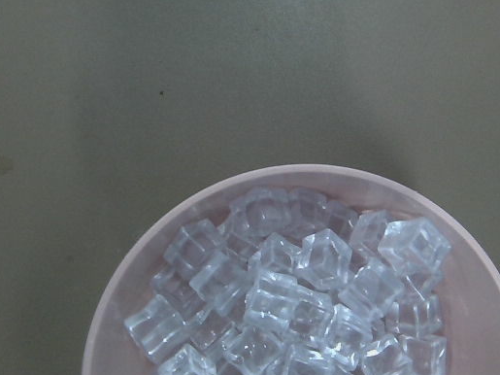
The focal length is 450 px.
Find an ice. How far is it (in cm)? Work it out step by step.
Location: (324, 258)
Edges: (323, 229), (323, 289)
Size in the image = 289 − 229 = 60 px
Actual size ≈ 3.2 cm
Distance from the camera = focal length × actual size ÷ size in the image = 450 × 3.2 ÷ 60 = 24.0 cm
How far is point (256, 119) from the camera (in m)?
0.294
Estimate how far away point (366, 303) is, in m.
0.237
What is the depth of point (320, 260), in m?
0.238
